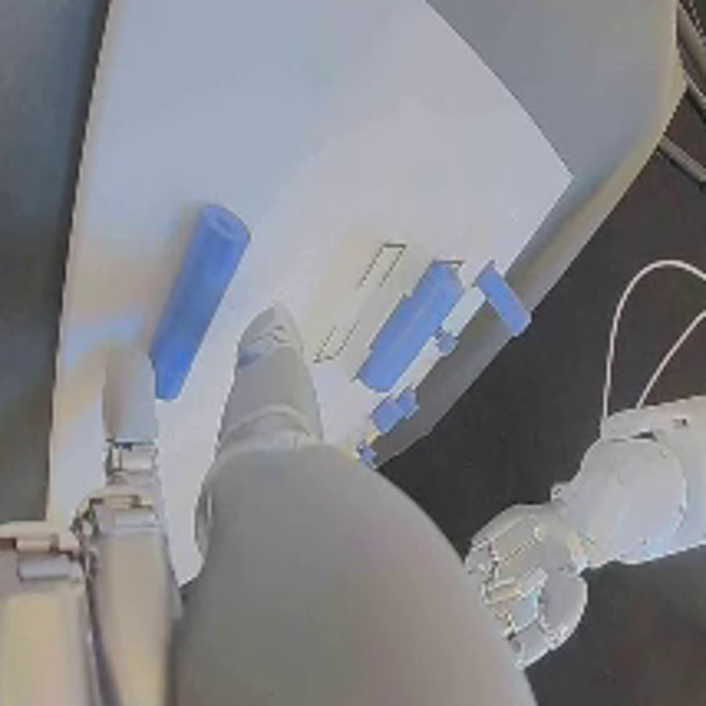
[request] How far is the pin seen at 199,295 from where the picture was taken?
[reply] 11.0 centimetres
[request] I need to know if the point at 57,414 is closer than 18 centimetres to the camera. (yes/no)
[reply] Yes
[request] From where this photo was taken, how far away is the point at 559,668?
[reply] 97.8 centimetres
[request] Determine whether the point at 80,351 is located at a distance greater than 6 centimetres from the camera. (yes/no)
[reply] Yes
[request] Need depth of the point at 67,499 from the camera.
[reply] 14.2 centimetres
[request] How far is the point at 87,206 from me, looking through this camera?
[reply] 8.3 centimetres
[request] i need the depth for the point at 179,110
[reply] 8.7 centimetres
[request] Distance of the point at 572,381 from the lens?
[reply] 77.3 centimetres
